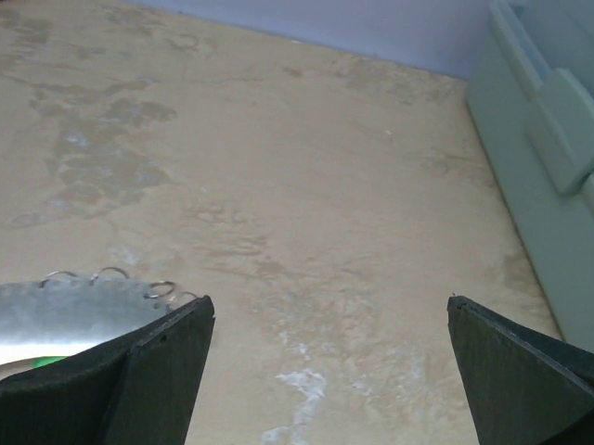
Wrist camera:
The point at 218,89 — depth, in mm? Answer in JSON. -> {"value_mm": 436}
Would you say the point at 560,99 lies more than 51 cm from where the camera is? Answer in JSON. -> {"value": false}
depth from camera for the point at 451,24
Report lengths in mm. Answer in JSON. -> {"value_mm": 501}
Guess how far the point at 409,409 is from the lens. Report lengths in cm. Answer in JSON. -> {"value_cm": 26.0}
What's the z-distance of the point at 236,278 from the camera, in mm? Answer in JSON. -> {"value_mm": 303}
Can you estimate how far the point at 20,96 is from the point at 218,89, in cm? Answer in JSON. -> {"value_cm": 17.6}
